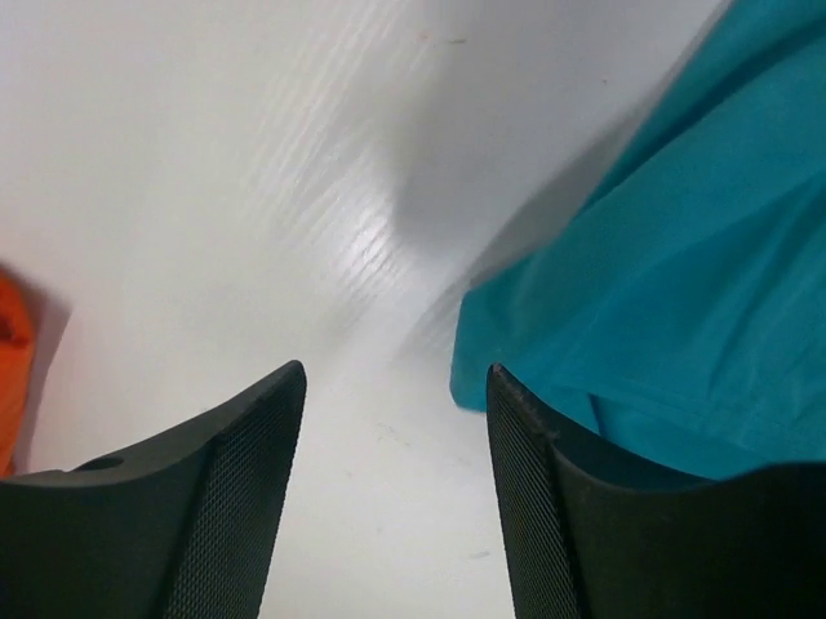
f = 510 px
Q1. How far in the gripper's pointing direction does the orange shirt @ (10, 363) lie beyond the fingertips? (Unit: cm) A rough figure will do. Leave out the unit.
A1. 4

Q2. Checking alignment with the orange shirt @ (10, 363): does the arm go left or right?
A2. left

